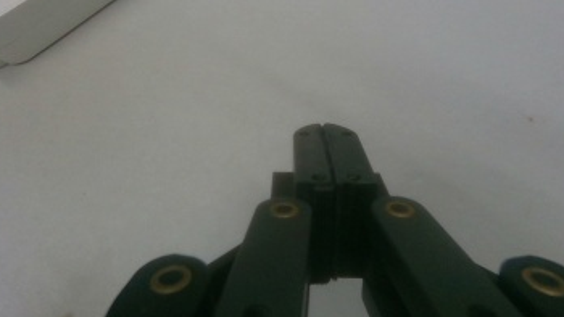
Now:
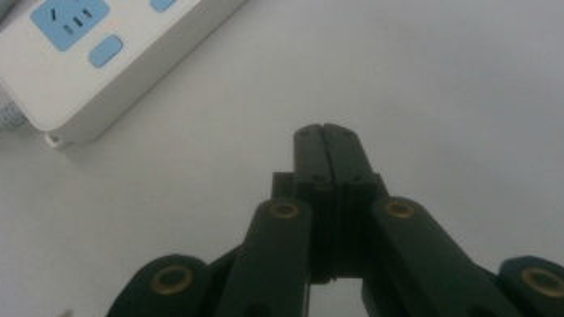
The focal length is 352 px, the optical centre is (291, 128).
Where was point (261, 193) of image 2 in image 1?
[194, 87]
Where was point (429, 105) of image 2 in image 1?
[354, 5]
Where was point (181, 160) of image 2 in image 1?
[114, 68]
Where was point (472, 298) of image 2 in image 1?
on the gripper
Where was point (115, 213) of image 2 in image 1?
[39, 119]
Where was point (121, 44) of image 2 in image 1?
out of view
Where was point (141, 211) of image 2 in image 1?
[67, 115]
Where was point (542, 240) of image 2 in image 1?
[474, 96]
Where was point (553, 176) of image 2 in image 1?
[475, 45]
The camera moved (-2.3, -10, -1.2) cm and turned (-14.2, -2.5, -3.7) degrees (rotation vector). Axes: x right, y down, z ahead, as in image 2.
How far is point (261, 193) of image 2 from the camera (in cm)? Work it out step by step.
Match in image 1: (194, 87)
Lens distortion: small
Corrected for the turn = (194, 87) rotated by (14.2, 2.5, 3.7) degrees = (211, -11)
Shift in y = -11 - 193 = -204 px
Pixels from centre = -11 - 128 = -139 px
Depth = (focal length · move down - pixels from centre · move ahead) / shift = (352 · (-10) - (-139) · (-1.2)) / (-204) = (-3520 - 166.8) / (-204) = -3686.8 / (-204) = 18.1 cm
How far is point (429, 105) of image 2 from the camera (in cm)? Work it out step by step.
Match in image 1: (354, 5)
Lens distortion: small
Corrected for the turn = (354, 5) rotated by (14.2, 2.5, 3.7) degrees = (391, -101)
Shift in y = -101 - 105 = -206 px
Pixels from centre = -101 - 128 = -229 px
Depth = (focal length · move down - pixels from centre · move ahead) / shift = (352 · (-10) - (-229) · (-1.2)) / (-206) = (-3520 - 274.8) / (-206) = -3794.8 / (-206) = 18.4 cm
